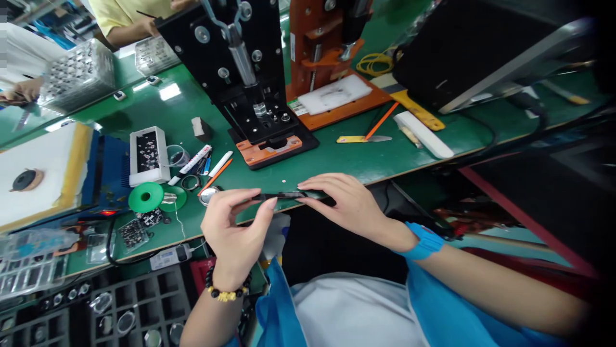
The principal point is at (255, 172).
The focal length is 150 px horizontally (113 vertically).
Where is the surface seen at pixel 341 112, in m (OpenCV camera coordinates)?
(0.167, -0.156, 0.292)

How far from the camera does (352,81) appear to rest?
0.954 ft

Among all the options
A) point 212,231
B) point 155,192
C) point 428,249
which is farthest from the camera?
point 155,192

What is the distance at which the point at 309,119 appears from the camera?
30.2 cm

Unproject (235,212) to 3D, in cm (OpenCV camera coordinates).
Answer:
(-2.9, 7.5, 21.6)

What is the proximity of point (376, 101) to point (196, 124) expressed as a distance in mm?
377

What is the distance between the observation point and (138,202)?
0.273 meters

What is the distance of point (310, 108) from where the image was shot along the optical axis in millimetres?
302

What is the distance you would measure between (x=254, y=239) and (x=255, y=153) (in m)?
0.199

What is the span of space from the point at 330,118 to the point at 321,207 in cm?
22.5

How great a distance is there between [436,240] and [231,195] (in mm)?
279

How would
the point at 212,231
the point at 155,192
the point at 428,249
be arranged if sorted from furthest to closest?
the point at 155,192, the point at 428,249, the point at 212,231

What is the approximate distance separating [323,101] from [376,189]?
88.2cm

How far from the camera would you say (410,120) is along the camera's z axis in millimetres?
269

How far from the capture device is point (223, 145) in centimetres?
35.6

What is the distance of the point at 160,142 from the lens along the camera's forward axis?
0.375 m

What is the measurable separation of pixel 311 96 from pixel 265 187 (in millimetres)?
263

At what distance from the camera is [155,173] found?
328 millimetres

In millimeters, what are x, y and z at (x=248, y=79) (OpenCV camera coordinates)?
(-8, -134, 163)

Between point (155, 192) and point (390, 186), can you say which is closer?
point (155, 192)

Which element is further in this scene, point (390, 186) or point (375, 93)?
point (390, 186)

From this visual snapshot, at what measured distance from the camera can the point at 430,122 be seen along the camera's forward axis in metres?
0.257
